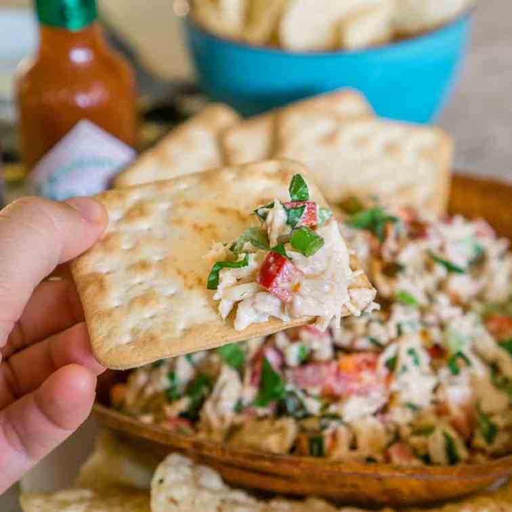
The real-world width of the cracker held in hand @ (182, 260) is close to 2 inches.
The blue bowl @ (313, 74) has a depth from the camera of 21 inches.
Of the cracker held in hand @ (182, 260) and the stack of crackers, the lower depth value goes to the cracker held in hand.
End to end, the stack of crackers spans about 5 inches.
